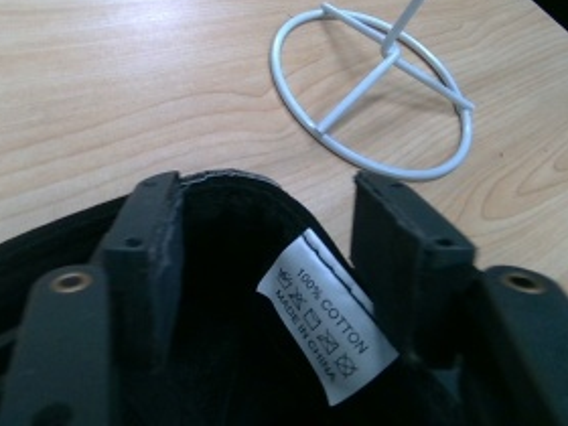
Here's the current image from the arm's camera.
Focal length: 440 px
Query: Measure the white care label for me, longest side.
Options: 3.4 cm | 5.9 cm
Result: 3.4 cm
Query: Estimate depth: the white care label.
Options: 13.4 cm | 6.7 cm | 9.5 cm
Result: 9.5 cm
